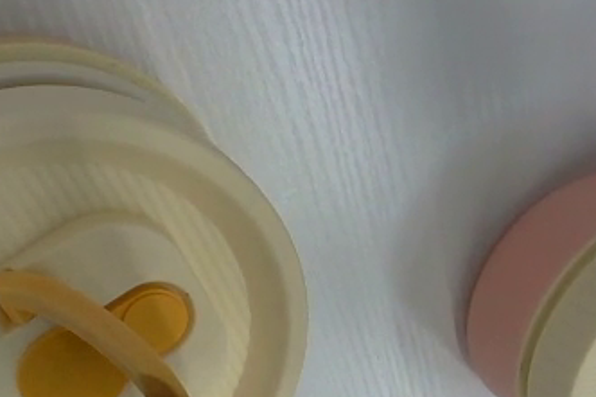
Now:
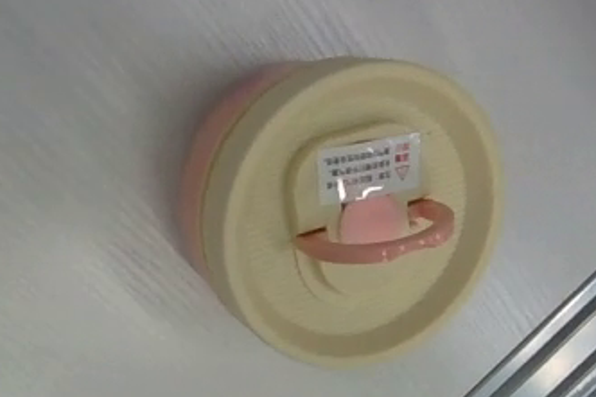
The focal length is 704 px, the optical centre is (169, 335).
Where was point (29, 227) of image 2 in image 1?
[345, 252]
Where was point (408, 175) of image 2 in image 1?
out of view
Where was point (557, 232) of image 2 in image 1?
out of view
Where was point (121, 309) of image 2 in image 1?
[371, 359]
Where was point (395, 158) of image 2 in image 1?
out of view
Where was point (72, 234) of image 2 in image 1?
[374, 273]
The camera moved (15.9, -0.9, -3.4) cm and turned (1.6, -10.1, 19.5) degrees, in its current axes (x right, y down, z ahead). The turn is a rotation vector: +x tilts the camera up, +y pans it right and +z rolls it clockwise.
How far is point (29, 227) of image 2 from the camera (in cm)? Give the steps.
Same point in image 1: (345, 252)
Lens distortion: small
With the camera's turn undone = (345, 252) rotated by (-1.6, 10.1, -19.5) degrees = (443, 189)
Parallax in x = 443 - 29 = 414 px
Pixels from centre = 443 - 169 = 274 px
Depth = (focal length * move right - pixels from centre * move ahead) / parallax = (704 * 15.9 - 274 * (-3.4)) / 414 = (11193.6 - (-931.6)) / 414 = 12125.2 / 414 = 29.3 cm
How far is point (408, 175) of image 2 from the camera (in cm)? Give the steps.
Same point in image 1: out of view, so can't triangulate
Estimated depth ~ 25.3 cm
